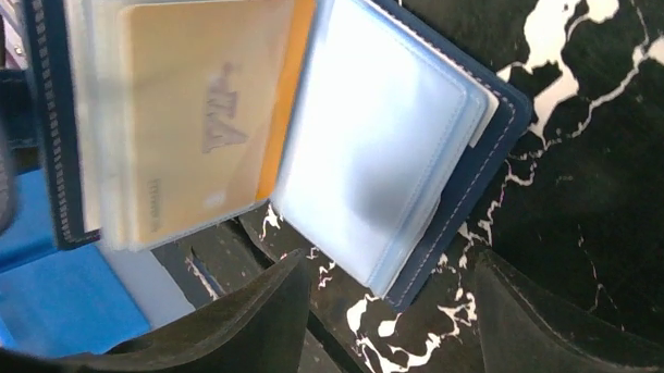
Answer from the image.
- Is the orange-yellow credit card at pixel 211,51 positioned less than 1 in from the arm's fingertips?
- No
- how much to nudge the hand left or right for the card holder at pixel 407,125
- For the fingers to line up with the card holder at pixel 407,125, the hand should shift 0.4 in right.
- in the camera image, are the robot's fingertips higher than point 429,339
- Yes.
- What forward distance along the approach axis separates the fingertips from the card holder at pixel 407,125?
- Projected onto the approach axis, the distance from the fingertips to the card holder at pixel 407,125 comes to 1.0 in.
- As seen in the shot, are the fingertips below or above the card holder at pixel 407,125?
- The fingertips appear below the card holder at pixel 407,125 in the shot.
